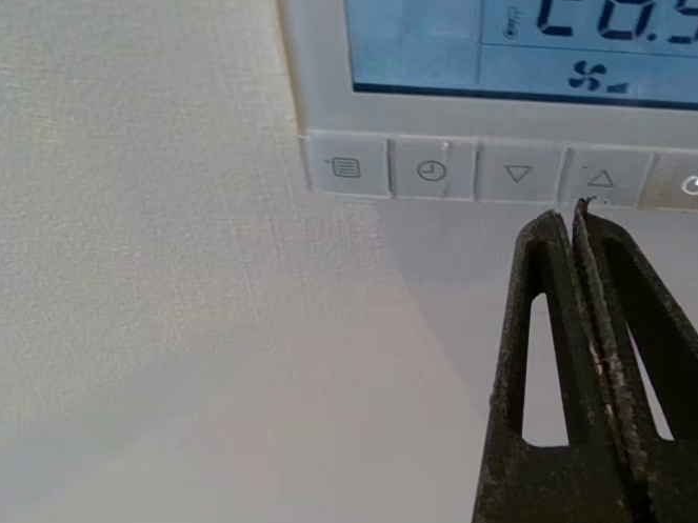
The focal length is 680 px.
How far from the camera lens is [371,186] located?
12.6 centimetres

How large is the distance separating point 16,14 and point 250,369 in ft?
0.381

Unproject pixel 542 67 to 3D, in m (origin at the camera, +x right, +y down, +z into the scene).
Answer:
(0.030, -0.030, 0.103)

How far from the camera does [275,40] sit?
128 millimetres

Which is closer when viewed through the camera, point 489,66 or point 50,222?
point 489,66

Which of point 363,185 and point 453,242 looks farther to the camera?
point 453,242

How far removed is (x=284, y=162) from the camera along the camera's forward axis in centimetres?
15.0

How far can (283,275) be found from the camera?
0.589ft

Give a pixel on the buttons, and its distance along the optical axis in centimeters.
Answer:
(523, 172), 11.6 centimeters

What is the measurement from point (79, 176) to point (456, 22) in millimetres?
95

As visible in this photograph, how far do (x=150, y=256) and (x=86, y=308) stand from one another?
30 mm

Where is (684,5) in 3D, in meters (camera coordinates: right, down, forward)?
(0.049, -0.037, 0.092)

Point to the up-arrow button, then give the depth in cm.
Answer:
[600, 177], 11.5 cm

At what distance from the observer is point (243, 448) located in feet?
0.813

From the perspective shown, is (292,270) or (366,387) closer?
(292,270)

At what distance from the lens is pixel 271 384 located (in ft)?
0.715

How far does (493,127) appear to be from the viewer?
11.3 centimetres

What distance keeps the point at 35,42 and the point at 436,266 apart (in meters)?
0.096

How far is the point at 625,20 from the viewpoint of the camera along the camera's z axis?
95 millimetres

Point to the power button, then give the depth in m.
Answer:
(696, 184), 0.114 m
